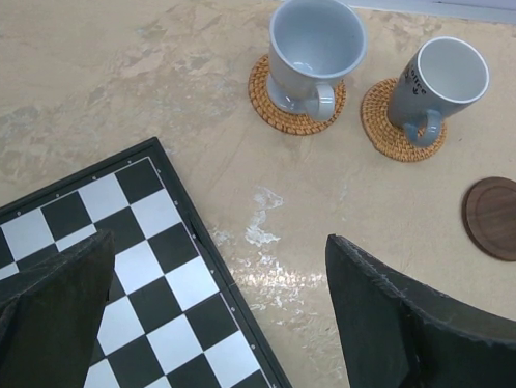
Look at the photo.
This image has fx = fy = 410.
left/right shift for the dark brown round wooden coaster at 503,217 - 11.2 inches right
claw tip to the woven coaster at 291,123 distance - 11.7 inches
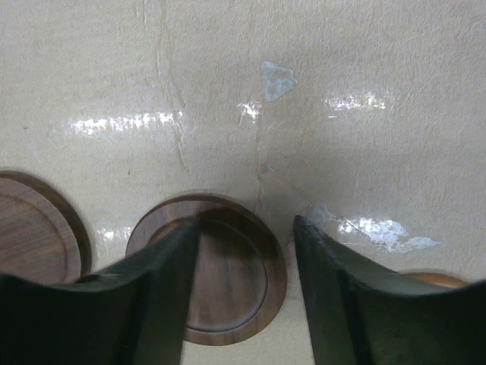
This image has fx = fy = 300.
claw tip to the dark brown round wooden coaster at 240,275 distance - 1.2 inches
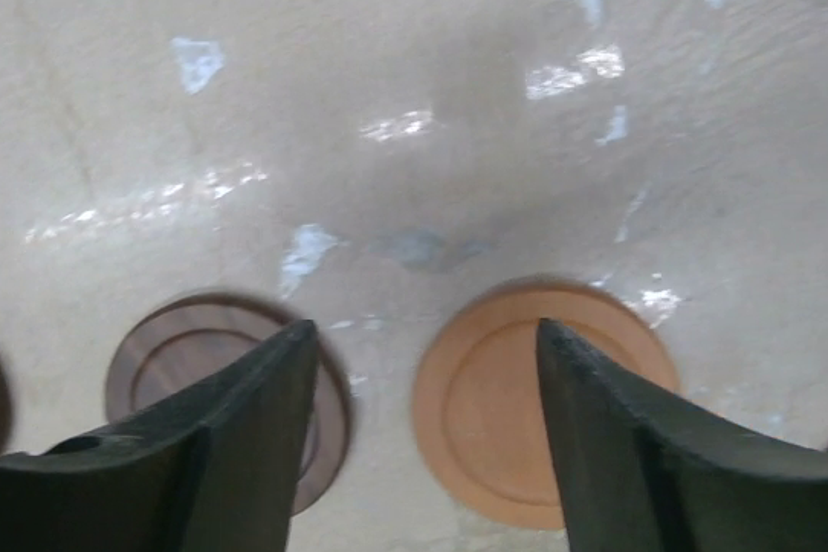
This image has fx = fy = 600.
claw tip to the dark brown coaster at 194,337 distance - 3.9 inches
